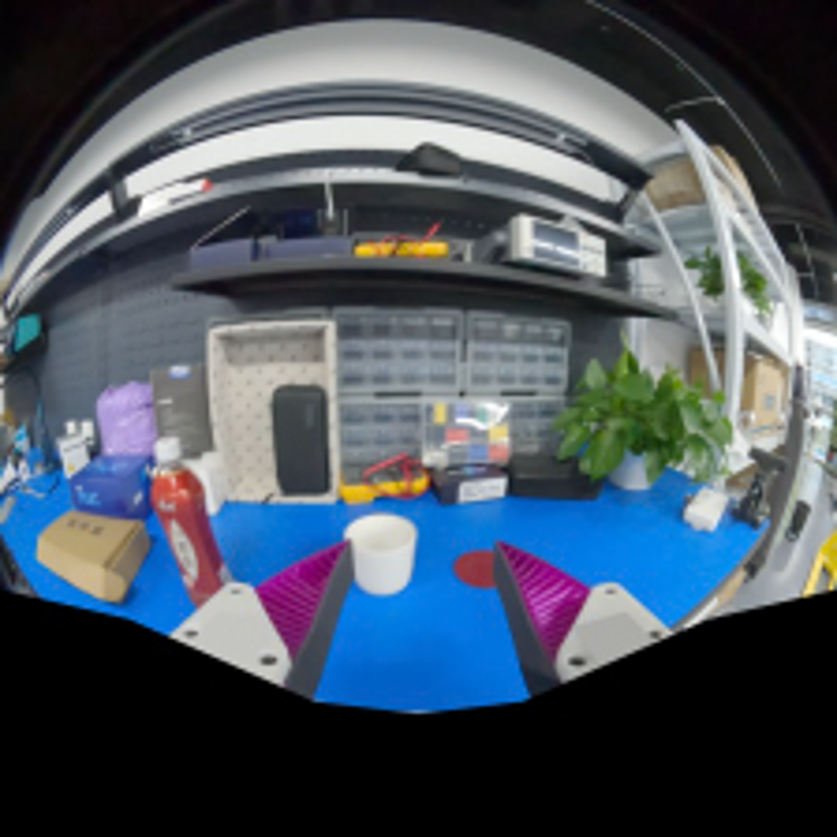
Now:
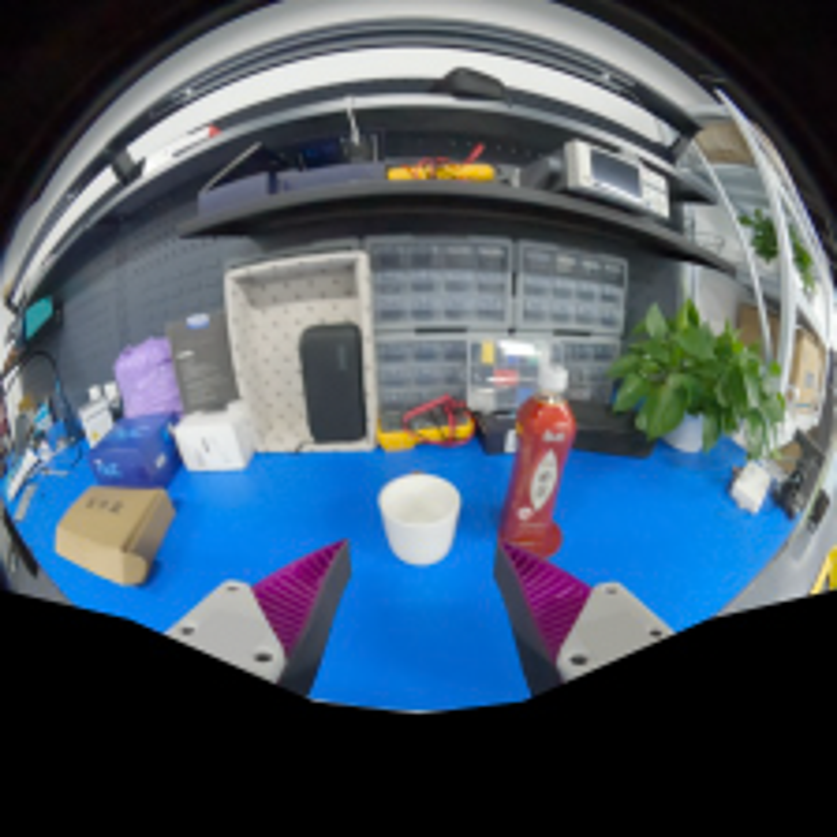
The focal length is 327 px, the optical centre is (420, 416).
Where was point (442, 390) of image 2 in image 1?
[399, 449]
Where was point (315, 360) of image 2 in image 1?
[285, 417]
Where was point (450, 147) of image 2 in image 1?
[411, 222]
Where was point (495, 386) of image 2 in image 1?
[447, 444]
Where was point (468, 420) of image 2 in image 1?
[424, 475]
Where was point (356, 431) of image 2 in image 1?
[321, 485]
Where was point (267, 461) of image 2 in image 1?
[236, 509]
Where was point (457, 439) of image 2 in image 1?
[413, 493]
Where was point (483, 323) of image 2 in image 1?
[436, 387]
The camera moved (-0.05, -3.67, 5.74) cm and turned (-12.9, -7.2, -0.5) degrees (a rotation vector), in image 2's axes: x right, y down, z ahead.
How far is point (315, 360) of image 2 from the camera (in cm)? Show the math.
Match in image 1: (285, 417)
Lens distortion: too large to triangulate
Depth ~ 52.4 cm
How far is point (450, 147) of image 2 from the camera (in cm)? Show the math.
Match in image 1: (411, 222)
Lens distortion: too large to triangulate
Depth ~ 57.0 cm
